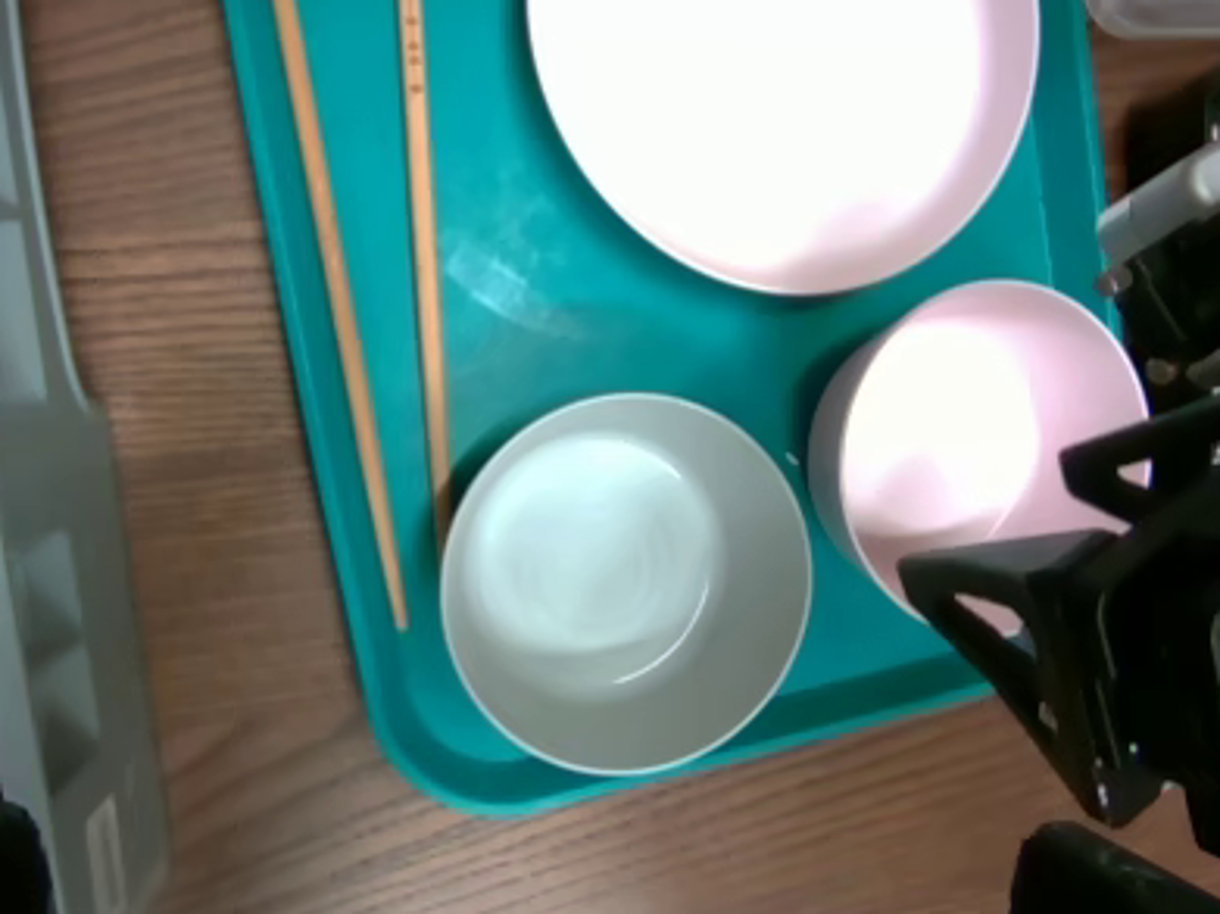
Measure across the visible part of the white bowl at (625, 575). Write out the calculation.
Real size ≈ 12.2 cm
Opposite edges: (627, 394), (627, 772)
Apparent size = 772 − 394 = 378 px
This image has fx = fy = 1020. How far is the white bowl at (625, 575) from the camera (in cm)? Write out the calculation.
Distance from the camera = focal length × real size ÷ apparent size = 1020 × 12.2 ÷ 378 = 32.9 cm
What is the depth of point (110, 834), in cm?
28.0
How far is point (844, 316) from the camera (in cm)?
37.3
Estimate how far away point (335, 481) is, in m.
0.333
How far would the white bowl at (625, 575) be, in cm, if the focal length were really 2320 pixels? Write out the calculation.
Distance from the camera = focal length × real size ÷ apparent size = 2320 × 12.2 ÷ 378 = 74.9 cm
